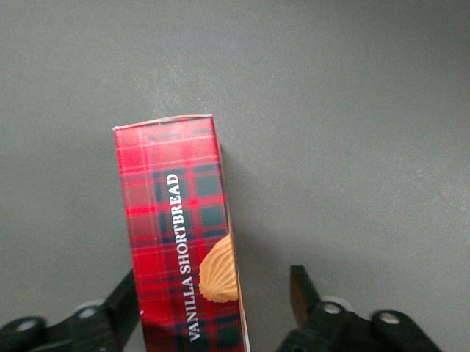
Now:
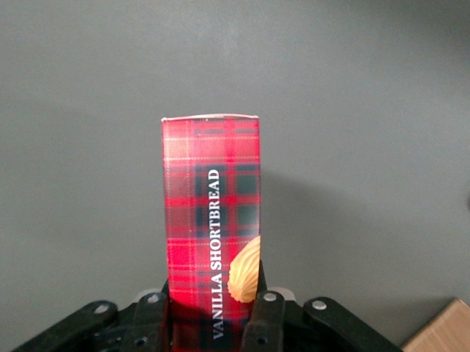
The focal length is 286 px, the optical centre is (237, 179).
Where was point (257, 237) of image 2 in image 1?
moved
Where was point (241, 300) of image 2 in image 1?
moved
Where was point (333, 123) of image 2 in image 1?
[382, 259]
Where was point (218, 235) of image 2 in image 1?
moved
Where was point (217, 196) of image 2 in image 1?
moved
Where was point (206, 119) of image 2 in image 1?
moved
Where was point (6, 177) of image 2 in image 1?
out of view
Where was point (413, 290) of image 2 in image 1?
out of view
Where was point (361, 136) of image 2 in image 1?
[439, 284]
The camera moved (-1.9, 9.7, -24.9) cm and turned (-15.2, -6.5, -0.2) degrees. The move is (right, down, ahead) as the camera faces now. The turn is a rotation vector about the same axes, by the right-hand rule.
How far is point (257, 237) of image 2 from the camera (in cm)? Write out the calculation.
In image 1: it moved, so can't triangulate
Estimated depth ≈ 12.0 cm
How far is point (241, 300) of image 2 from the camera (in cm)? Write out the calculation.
In image 1: it moved, so can't triangulate
Estimated depth ≈ 12.1 cm
